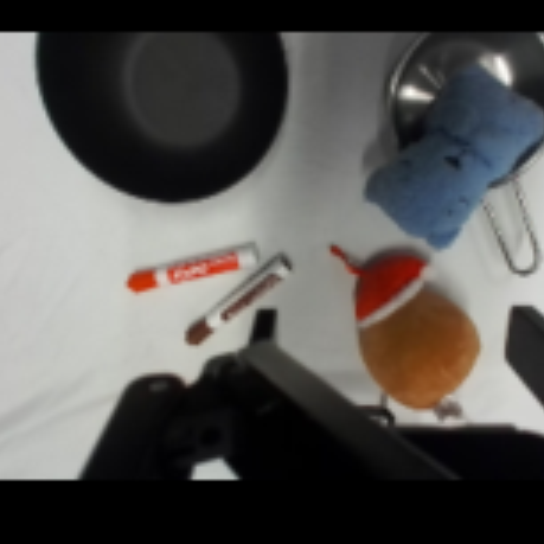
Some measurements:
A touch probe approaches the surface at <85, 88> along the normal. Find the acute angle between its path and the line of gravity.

64 degrees

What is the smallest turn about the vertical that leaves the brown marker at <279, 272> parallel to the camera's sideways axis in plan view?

40 degrees

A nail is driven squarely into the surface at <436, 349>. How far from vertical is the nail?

20 degrees

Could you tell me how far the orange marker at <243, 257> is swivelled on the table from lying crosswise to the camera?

15 degrees

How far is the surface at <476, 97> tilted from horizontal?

55 degrees

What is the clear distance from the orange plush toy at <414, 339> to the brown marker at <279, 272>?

42 mm

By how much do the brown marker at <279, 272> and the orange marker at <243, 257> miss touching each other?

9 mm

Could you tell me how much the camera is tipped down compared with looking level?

72 degrees

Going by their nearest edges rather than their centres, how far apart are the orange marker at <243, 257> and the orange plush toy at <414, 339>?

70 mm

